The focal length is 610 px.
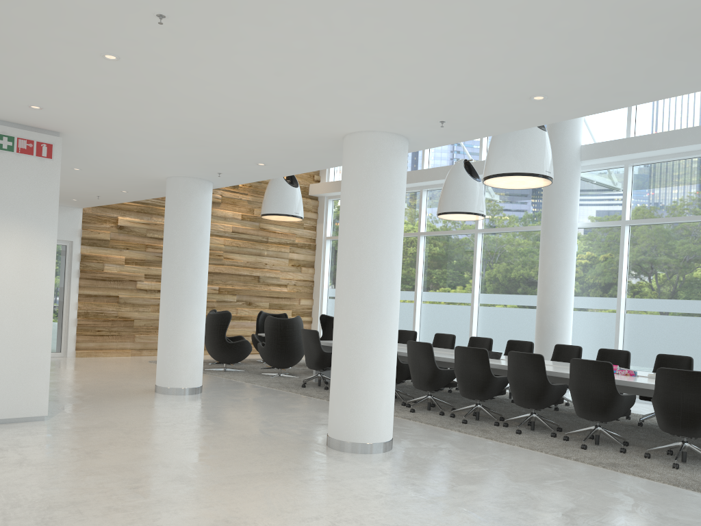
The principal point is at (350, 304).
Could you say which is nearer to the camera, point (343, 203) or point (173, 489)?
point (173, 489)

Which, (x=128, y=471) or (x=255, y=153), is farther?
(x=255, y=153)

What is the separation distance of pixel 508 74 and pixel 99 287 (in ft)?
35.5

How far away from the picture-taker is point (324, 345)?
10786 millimetres

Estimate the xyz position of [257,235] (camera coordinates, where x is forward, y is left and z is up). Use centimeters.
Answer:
(1535, 236, 176)

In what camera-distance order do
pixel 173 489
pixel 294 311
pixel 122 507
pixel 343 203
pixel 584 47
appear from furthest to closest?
pixel 294 311, pixel 343 203, pixel 173 489, pixel 122 507, pixel 584 47

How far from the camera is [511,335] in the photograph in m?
12.8

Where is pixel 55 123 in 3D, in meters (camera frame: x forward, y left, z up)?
(6.18, 3.00, 1.85)

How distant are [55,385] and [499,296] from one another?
8.67m

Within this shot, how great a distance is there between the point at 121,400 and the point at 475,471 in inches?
192

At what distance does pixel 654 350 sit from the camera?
35.0 feet

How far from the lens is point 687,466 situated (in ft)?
19.5

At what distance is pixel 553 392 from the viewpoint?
23.2 feet

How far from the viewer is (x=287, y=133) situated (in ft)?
20.0

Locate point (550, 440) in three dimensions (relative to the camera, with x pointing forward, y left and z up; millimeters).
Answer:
(6874, -2259, -1527)

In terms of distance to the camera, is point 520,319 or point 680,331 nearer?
point 680,331

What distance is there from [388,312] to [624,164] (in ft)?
24.1

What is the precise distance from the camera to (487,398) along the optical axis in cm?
759

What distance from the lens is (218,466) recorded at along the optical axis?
202 inches

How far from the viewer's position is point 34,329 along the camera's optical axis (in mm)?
6413

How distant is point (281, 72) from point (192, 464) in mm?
3244

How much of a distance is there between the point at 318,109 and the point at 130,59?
5.19ft

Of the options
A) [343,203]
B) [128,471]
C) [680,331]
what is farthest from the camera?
[680,331]
